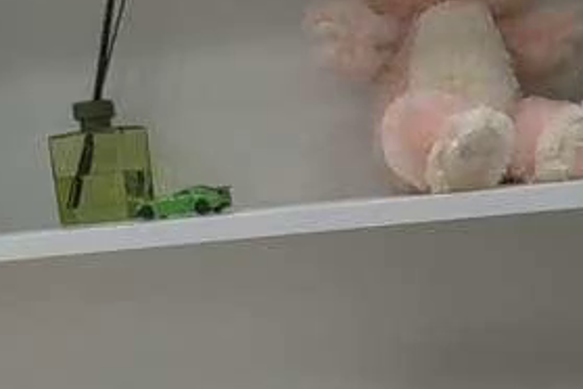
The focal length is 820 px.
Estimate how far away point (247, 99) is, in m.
0.324
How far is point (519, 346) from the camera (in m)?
0.328
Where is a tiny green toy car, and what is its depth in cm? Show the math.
Location: (187, 201)
Endpoints: (140, 206), (231, 197)
Size in the image = √((231 - 140)² + (206 - 197)²) = 91 px
Actual size ≈ 3.2 cm
Distance from the camera = focal length · actual size / size in the image = 820 · 3.2 / 91 = 28.8 cm
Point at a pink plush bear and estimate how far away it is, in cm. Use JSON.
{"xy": [437, 24], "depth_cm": 26.6}
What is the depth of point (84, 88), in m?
0.333
